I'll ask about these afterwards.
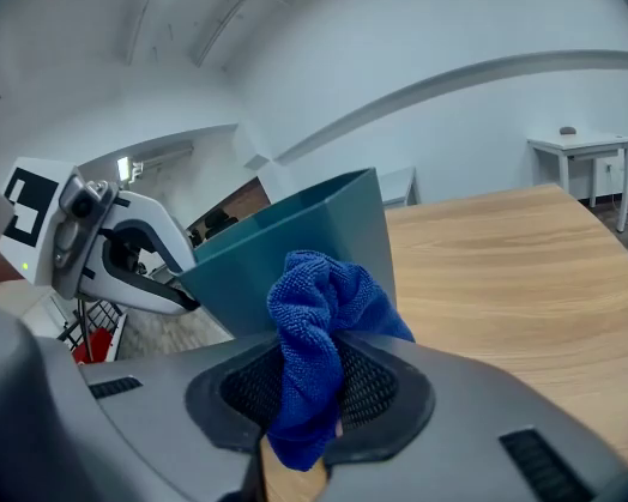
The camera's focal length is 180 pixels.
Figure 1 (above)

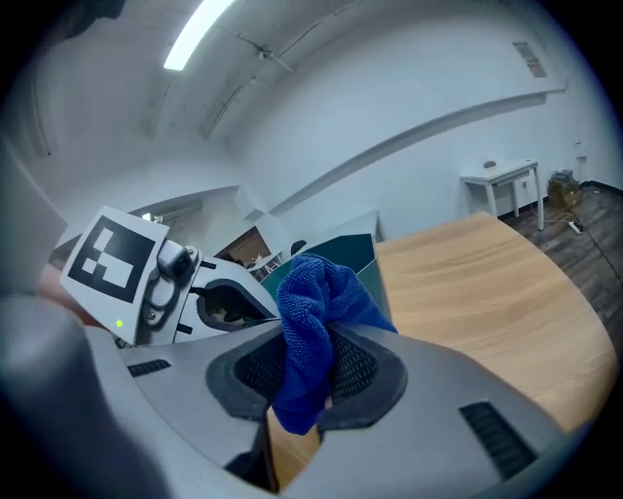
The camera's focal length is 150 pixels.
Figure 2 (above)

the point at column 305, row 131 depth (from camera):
1.7 m
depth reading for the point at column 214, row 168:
2.0 m
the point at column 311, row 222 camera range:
2.5 m
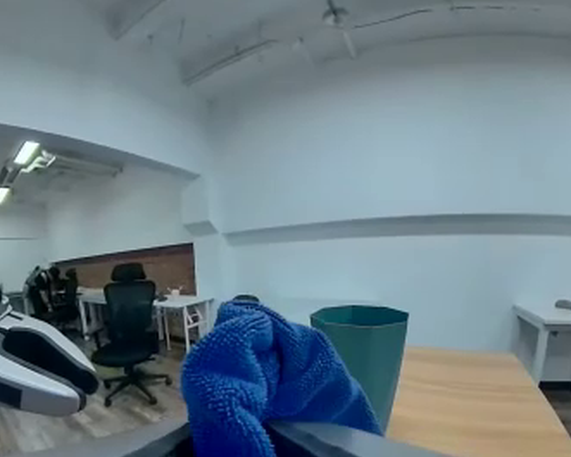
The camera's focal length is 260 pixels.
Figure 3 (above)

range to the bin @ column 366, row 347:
0.5 m
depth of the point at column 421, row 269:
2.3 m
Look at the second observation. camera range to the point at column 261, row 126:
1.9 m
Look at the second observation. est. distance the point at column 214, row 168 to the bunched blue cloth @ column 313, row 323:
2.8 m
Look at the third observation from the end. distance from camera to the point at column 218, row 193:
3.5 m
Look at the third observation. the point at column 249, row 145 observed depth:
2.9 m
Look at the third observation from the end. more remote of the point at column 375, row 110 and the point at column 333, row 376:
the point at column 375, row 110
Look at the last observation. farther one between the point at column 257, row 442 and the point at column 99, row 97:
the point at column 99, row 97
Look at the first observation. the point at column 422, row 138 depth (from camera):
1.5 m
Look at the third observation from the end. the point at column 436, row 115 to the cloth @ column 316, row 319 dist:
2.1 m
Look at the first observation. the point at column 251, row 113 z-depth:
2.1 m
